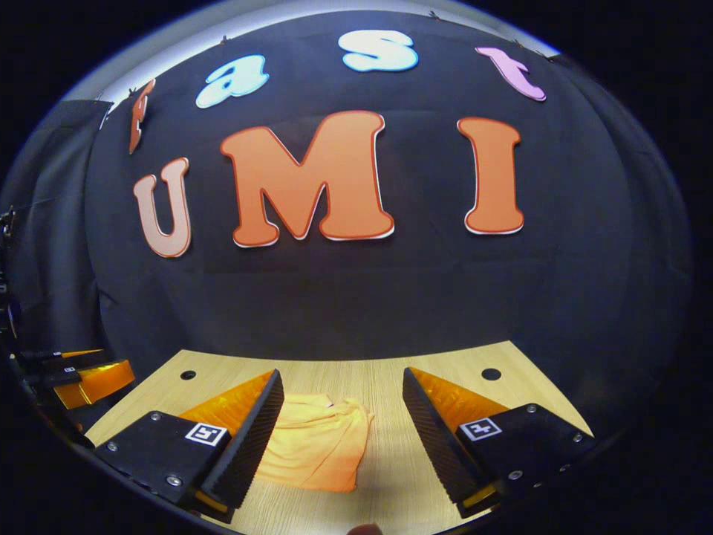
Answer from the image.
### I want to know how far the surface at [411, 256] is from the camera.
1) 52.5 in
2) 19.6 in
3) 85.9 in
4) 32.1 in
2

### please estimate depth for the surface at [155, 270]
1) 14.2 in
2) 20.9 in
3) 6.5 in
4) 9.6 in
2

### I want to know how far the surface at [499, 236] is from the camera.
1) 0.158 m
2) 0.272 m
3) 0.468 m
3

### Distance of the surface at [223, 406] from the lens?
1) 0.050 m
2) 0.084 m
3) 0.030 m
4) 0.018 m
2

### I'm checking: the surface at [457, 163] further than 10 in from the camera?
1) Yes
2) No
1

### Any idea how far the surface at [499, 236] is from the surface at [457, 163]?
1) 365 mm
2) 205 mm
2

